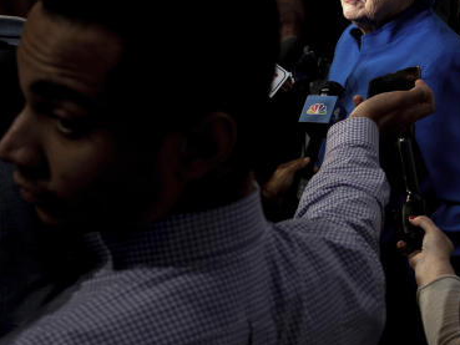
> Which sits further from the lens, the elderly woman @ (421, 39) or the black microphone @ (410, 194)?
the elderly woman
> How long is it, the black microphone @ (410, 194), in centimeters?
approximately 18.1 cm
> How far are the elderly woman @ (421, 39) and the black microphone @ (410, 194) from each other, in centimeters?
approximately 49.8 cm
